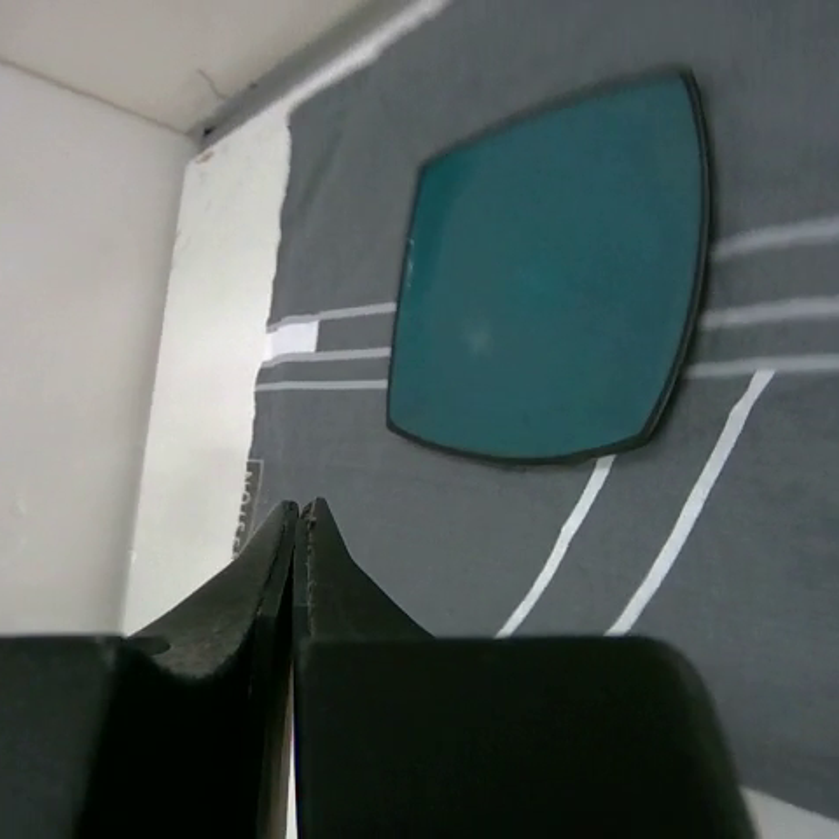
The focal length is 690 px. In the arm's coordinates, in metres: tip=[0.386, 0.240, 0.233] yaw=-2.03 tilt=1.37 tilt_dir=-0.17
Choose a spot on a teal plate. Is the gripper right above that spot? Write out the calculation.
Teal plate: pixel (554, 278)
Going straight down, the gripper lands at: (753, 576)
Offset right in the image ≈ -0.054 m
Offset up in the image ≈ 0.151 m
Image right, in the arm's axes = (cos(yaw), sin(yaw)) = (cos(-2.03), sin(-2.03)) = (-0.443, -0.896)
Image up, in the arm's axes = (-sin(yaw), cos(yaw)) = (0.896, -0.443)
Move = offset right × image right + offset up × image up = -0.054 × (-0.443, -0.896) + 0.151 × (0.896, -0.443) = (0.159, -0.019) m
Goal = tip + move = (0.386, 0.240) + (0.159, -0.019) = (0.545, 0.221) m
Distance to move = √(0.159² + (-0.019)²) = 0.160 m
Lined up (within 0.02 m)? 0.160 ≥ 0.02, so no
